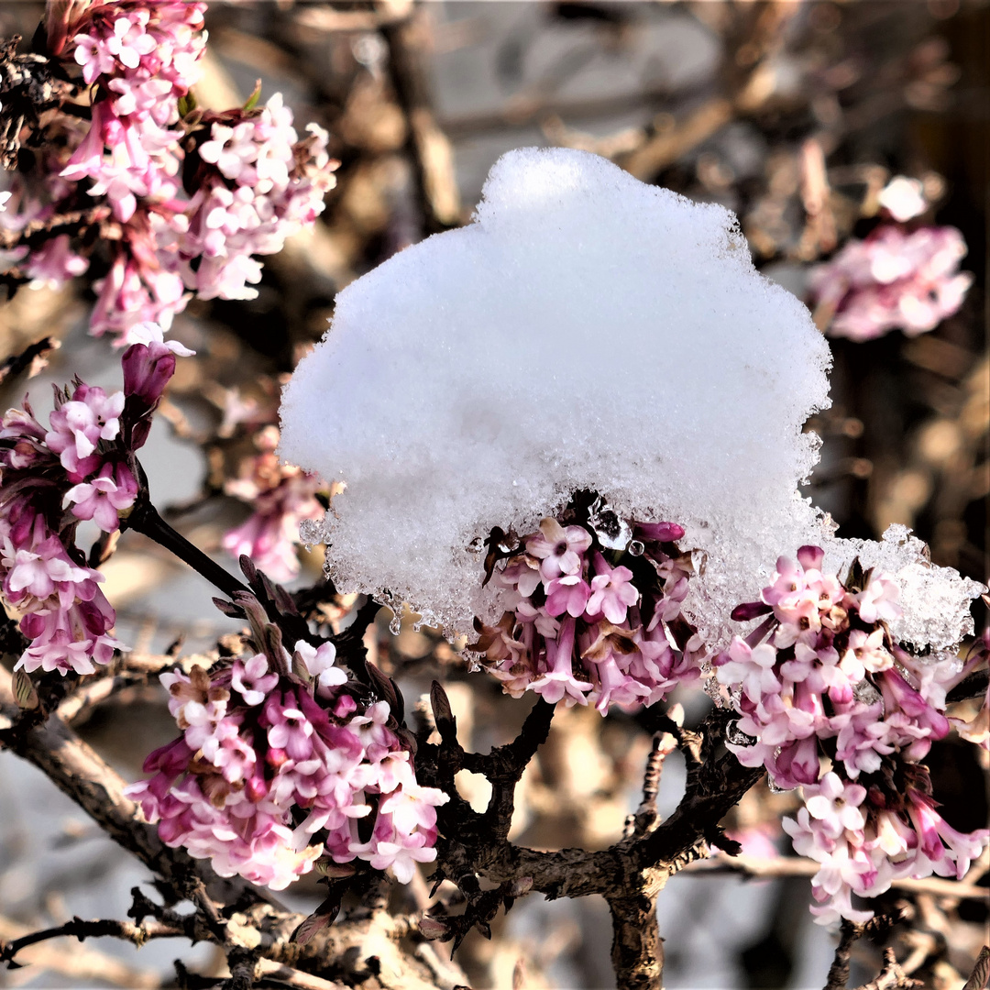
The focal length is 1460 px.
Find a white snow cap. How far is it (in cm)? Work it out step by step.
Position in the image: (561, 390)
Endpoints: (284, 434), (827, 350)
Span in the image = √((827 - 284)² + (434 - 350)²) = 549 px
Actual span ≈ 12.2 cm
Depth = focal length × actual span / span in the image = 1460 × 12.2 / 549 = 32.4 cm
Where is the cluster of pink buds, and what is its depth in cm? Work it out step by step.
Position in the image: (288, 772)
Endpoints: (175, 740), (434, 814)
Span in the image = √((434 - 175)² + (814 - 740)²) = 269 px
Actual span ≈ 5.3 cm
Depth = focal length × actual span / span in the image = 1460 × 5.3 / 269 = 28.8 cm
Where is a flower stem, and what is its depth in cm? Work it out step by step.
Position in the image: (181, 546)
Endpoints: (132, 509), (250, 593)
Span in the image = √((250 - 132)² + (593 - 509)²) = 145 px
Actual span ≈ 3.1 cm
Depth = focal length × actual span / span in the image = 1460 × 3.1 / 145 = 31.2 cm
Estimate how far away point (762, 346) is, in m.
0.326
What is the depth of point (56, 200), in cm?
39.5
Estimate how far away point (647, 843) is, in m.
0.343
